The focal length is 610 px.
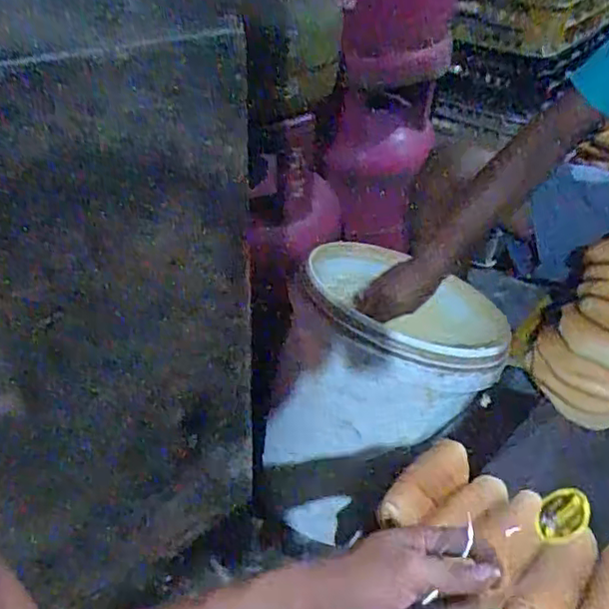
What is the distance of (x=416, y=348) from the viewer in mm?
746

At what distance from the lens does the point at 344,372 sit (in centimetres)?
80.2

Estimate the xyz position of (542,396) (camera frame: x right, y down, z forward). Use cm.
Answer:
(32.0, 12.4, 82.2)

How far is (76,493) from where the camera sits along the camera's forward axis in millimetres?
584

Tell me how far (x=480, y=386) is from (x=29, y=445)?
517mm

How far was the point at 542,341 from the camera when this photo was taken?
2.624ft

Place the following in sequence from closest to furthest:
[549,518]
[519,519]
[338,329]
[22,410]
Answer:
1. [549,518]
2. [22,410]
3. [519,519]
4. [338,329]

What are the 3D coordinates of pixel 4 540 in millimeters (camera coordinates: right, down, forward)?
(-265, 209, 540)

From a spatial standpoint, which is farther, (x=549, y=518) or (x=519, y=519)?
(x=519, y=519)

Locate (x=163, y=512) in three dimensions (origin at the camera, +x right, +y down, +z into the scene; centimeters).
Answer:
(-16.0, 23.5, 69.1)

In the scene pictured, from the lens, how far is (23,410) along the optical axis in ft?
1.685

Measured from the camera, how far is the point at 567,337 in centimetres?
78.9

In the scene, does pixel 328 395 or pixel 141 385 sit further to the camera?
pixel 328 395

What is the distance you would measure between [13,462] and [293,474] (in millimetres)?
445

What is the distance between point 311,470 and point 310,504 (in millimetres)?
61

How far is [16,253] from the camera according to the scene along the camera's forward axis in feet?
1.377

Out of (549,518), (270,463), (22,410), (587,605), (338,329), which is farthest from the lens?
(270,463)

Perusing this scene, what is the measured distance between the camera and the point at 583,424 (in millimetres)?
811

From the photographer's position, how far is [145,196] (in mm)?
389

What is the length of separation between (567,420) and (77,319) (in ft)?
2.107

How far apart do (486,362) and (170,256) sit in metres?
0.435

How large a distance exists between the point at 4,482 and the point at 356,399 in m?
0.436
